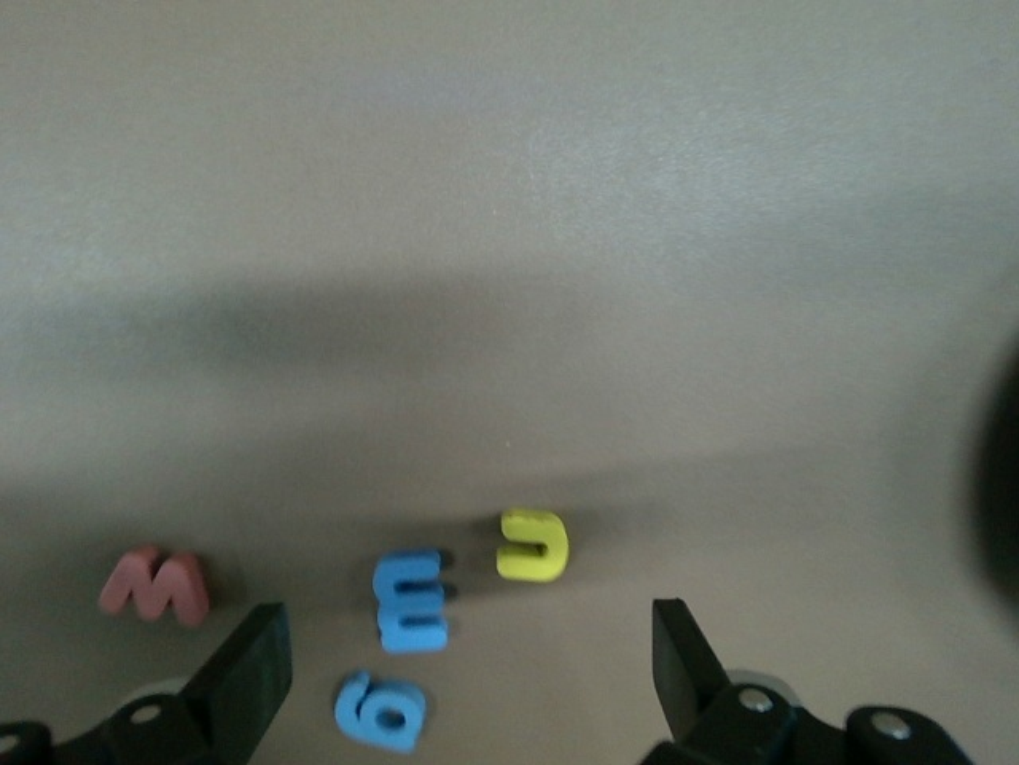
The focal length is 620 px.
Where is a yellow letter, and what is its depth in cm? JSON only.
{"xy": [532, 544], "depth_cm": 22.5}
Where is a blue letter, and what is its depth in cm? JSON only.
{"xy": [413, 600], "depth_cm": 21.8}
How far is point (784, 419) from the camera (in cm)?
21.6
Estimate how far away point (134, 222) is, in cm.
19.7
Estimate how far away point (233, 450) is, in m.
0.213
